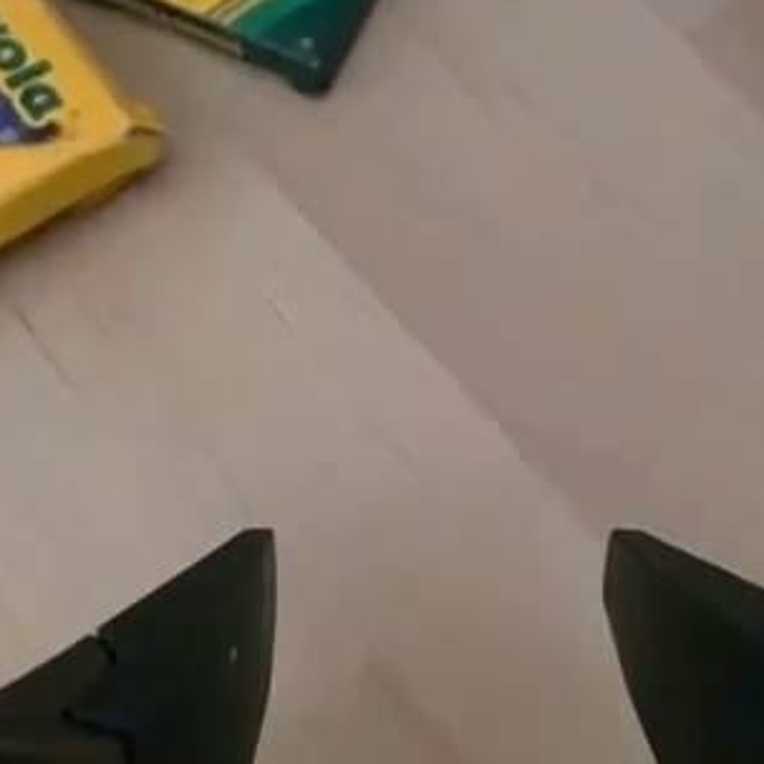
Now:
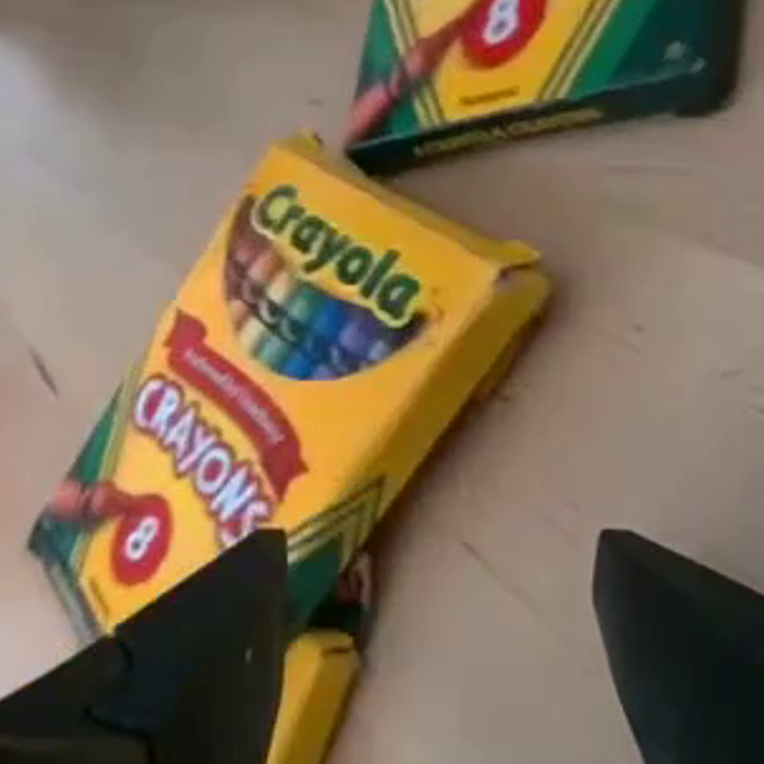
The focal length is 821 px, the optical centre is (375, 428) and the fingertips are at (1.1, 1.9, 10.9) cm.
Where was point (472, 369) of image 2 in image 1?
[79, 188]
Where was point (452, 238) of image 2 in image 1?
[100, 79]
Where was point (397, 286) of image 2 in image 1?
[42, 93]
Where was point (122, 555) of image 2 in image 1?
out of view
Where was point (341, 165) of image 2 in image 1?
out of view
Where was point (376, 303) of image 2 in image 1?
[18, 98]
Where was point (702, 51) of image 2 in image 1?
[320, 54]
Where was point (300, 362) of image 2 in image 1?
out of view
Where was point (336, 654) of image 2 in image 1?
out of view
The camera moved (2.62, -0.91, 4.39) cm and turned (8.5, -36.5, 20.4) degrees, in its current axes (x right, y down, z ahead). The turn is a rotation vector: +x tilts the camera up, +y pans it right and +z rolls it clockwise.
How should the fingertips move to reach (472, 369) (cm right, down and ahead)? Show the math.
In image 1: (79, 188)
Lens distortion: small
Corrected for the turn = (79, 188) rotated by (-8.5, 36.5, -20.4) degrees = (571, 342)
Disparity in x = 571 − 472 = 99 px
Pixels from centre = 571 − 375 = 196 px
Depth = (focal length × move right − pixels from centre × move ahead) / disparity = (821 × 2.62 − 196 × 4.39) / 99 = (2151.02 − 860.44) / 99 = 1290.58 / 99 = 13.0 cm
Right of the camera = (x − centre x) × depth / focal length = (472 − 375) × 13.0 / 821 = 1.5 cm
Down from the camera = (y − centre y) × depth / focal length = (369 − 428) × 13.0 / 821 = -0.9 cm
Offset = (right, down, depth) − fingertips = (1.5, -0.9, 13.0) − (1.1, 1.9, 10.9) = (0.4, -2.8, 2.1) cm
Is that point where the fingertips would close? no
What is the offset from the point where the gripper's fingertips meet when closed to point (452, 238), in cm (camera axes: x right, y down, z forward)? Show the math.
In image 1: (100, 79)
Lens distortion: small
Corrected for the turn = (100, 79) rotated by (-8.5, 36.5, -20.4) degrees = (554, 243)
Disparity in x = 554 − 452 = 102 px
Pixels from centre = 554 − 375 = 179 px
Depth = (focal length × move right − pixels from centre × move ahead) / disparity = (821 × 2.62 − 179 × 4.39) / 102 = (2151.02 − 785.81) / 102 = 1365.21 / 102 = 13.4 cm
Right of the camera = (x − centre x) × depth / focal length = (452 − 375) × 13.4 / 821 = 1.3 cm
Down from the camera = (y − centre y) × depth / focal length = (238 − 428) × 13.4 / 821 = -3.1 cm
Offset = (right, down, depth) − fingertips = (1.3, -3.1, 13.4) − (1.1, 1.9, 10.9) = (0.2, -5.0, 2.5) cm
Is that point where the fingertips would close? no
